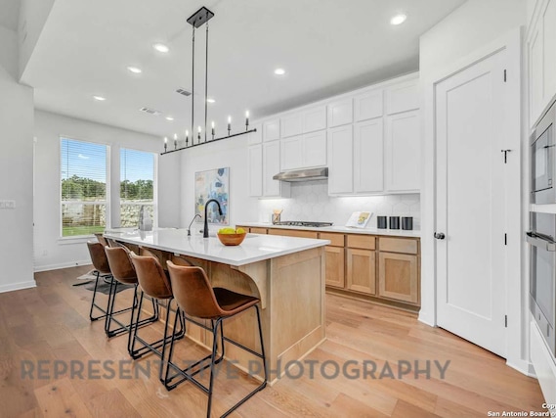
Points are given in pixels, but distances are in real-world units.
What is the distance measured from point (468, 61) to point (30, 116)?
5.47 m

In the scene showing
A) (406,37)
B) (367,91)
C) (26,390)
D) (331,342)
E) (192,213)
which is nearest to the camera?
(26,390)

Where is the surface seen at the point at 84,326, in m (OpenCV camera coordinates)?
(-1.88, 1.14, 2.74)

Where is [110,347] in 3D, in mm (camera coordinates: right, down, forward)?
(-1388, 1146, 2339)

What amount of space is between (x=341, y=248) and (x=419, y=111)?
1.80 meters

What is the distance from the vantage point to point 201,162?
6.70 metres

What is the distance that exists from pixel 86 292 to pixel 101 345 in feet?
6.17

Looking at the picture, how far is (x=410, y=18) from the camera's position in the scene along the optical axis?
2.57 m

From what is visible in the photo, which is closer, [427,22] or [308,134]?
[427,22]

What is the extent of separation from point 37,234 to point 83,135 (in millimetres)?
2011

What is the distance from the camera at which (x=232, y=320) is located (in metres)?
2.13

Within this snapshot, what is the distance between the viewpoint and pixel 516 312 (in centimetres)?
199

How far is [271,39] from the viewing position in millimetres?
2903

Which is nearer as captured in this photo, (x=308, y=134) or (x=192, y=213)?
(x=308, y=134)

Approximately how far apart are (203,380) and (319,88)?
380 cm

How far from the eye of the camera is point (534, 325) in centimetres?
168

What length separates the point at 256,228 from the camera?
464 centimetres

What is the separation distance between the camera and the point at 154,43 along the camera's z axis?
2.97 metres

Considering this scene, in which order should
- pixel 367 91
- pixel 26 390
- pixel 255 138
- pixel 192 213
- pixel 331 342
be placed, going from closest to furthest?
pixel 26 390
pixel 331 342
pixel 367 91
pixel 255 138
pixel 192 213

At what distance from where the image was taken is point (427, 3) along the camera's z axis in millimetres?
2391

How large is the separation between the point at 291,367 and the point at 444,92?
2.70m

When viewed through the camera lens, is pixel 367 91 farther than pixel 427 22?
Yes

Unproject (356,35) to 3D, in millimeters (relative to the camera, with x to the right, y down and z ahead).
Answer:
(797, -1760, 2825)
